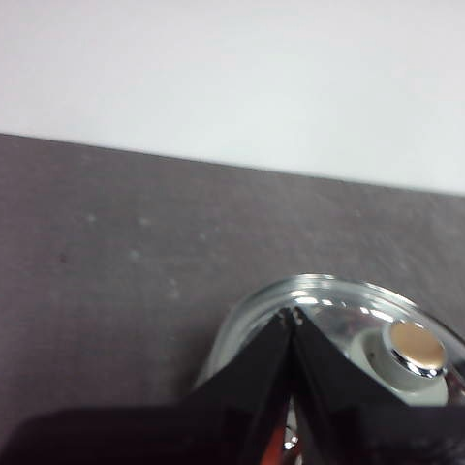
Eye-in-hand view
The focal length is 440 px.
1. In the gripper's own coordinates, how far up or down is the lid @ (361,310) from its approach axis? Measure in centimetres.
Down: 13.5cm
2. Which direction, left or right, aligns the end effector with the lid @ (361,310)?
Right
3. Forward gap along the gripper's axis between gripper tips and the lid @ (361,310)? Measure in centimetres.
23.6cm
